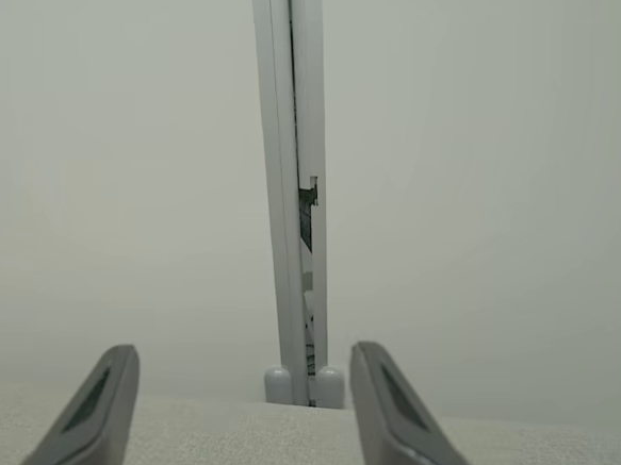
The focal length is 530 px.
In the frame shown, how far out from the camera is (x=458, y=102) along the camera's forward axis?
1.922 ft

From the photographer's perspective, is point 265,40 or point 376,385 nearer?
point 376,385

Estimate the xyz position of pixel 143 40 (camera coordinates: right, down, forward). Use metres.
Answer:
(-0.189, -0.217, 0.589)

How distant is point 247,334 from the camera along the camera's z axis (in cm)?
69.7

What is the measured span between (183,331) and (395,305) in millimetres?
284

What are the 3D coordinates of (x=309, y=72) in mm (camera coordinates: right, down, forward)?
(-3, -174, 595)

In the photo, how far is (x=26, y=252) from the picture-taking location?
27.00 inches

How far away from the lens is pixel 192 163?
630mm

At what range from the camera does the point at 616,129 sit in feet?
1.88

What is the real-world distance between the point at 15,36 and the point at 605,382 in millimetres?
816

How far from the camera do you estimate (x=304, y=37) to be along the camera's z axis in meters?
0.58

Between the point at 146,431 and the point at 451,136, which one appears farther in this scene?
the point at 451,136

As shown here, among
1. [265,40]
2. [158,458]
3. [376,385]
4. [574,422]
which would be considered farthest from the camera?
[574,422]

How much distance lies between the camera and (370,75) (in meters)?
0.59

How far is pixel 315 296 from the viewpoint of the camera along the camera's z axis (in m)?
0.68

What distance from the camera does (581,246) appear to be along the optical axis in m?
0.62

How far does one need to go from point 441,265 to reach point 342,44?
0.27 meters

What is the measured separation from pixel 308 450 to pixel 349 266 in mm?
313

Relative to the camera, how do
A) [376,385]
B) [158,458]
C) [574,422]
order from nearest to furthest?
[376,385], [158,458], [574,422]

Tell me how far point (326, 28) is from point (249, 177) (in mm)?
182

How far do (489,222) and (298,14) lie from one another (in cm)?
30.9

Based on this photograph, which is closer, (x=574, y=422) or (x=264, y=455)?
(x=264, y=455)

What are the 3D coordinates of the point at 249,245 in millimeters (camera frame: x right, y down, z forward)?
(-77, 17, 656)
